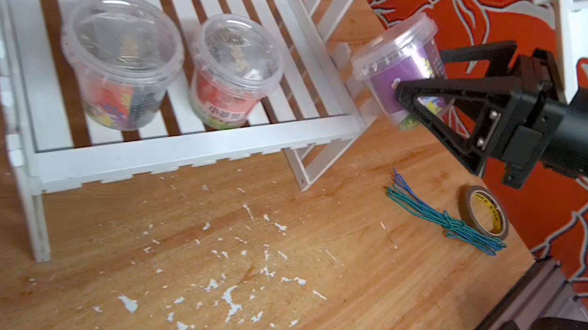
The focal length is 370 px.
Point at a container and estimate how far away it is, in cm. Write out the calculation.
Location: (121, 40)
Opposite edges: (86, 112), (146, 2)
Size in the image = √((146 − 86)² + (112 − 2)²) = 125 px
Real size ≈ 8.3 cm
Depth = focal length × real size ÷ size in the image = 370 × 8.3 ÷ 125 = 24.6 cm
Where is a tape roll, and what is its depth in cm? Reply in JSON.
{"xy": [483, 214], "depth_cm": 65.2}
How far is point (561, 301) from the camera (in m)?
0.652
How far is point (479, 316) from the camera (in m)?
0.540
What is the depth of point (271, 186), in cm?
47.4
